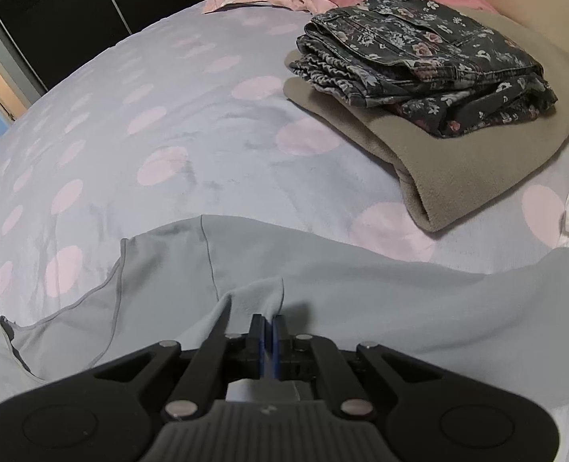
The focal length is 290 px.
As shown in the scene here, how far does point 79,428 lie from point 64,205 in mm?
431

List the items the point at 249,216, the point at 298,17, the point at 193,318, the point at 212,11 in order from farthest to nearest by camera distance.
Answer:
the point at 212,11, the point at 298,17, the point at 249,216, the point at 193,318

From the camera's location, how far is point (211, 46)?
1.847ft

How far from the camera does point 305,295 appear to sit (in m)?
0.215

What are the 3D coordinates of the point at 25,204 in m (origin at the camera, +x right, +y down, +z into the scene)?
(-0.480, -0.060, 0.398)

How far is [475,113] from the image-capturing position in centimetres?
20.8

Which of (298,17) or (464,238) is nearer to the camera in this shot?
(464,238)

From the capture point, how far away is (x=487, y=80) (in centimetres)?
20.4

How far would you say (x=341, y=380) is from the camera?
6.6 cm

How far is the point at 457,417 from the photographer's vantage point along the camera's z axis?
0.150 ft

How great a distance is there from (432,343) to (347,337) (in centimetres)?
6.2

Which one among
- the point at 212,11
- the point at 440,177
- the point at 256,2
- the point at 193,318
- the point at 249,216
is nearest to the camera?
the point at 440,177

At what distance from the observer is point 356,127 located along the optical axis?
265 mm

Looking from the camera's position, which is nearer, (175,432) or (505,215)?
(175,432)

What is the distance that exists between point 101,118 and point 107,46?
5.933ft

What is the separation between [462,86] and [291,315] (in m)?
0.239

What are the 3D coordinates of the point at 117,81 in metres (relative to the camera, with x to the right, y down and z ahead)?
(-0.416, -0.391, 0.602)

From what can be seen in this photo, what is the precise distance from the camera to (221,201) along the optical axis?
28.5 cm

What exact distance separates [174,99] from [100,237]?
10.64 inches

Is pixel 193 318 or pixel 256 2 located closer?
pixel 193 318

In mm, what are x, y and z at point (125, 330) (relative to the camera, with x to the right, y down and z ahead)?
(-139, 86, 224)

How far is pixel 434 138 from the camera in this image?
20.7 centimetres

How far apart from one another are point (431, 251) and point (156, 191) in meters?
0.286
